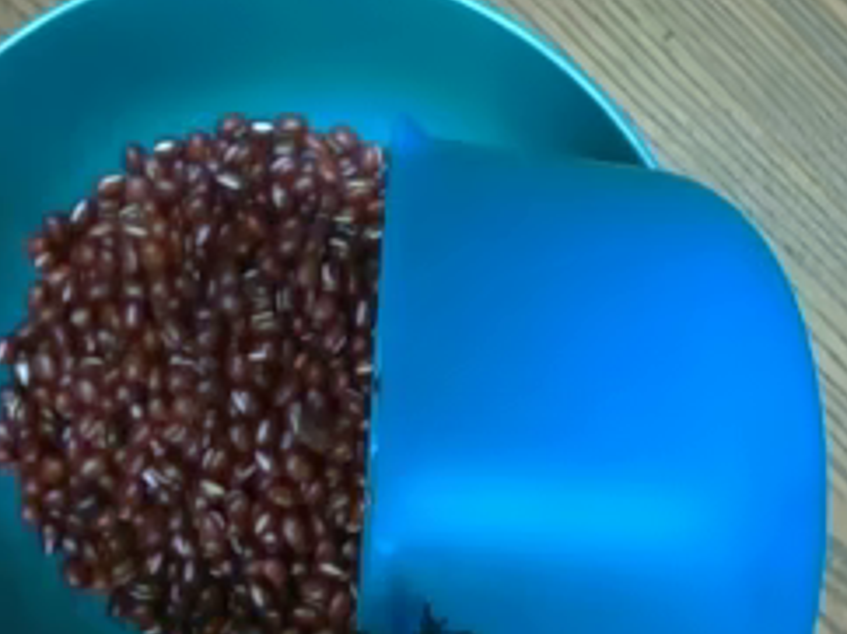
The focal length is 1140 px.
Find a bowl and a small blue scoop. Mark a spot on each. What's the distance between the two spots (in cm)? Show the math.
Bowl: pixel (260, 33), depth ≈ 23.6 cm
Small blue scoop: pixel (596, 509), depth ≈ 9.6 cm
Offset across the image ≈ 8.5 cm
Depth offset = 23.6 - 9.6 = 14.0 cm
Straight-line distance = sqrt(offset across the image^2 + depth offset^2) = sqrt(8.5^2 + 14.0^2) = 16.4 cm
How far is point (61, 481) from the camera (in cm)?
25.6
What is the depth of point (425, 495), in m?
0.10
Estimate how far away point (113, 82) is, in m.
0.24
